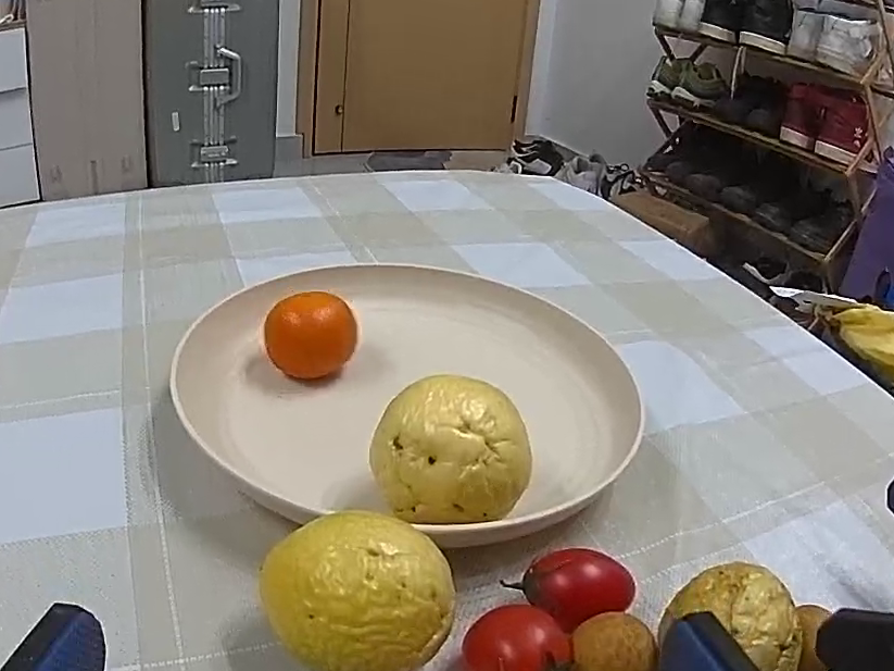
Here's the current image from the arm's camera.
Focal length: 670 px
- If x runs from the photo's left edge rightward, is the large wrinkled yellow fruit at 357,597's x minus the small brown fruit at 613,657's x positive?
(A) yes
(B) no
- (B) no
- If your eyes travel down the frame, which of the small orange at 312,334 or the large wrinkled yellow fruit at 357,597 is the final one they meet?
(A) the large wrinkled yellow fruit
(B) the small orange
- (A) the large wrinkled yellow fruit
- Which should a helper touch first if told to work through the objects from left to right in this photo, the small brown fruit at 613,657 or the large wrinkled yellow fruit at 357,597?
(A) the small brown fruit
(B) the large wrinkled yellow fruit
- (B) the large wrinkled yellow fruit
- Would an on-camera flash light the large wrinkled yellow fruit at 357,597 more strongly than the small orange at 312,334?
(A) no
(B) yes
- (B) yes
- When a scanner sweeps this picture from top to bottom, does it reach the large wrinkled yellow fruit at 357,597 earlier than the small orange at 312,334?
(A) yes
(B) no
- (B) no
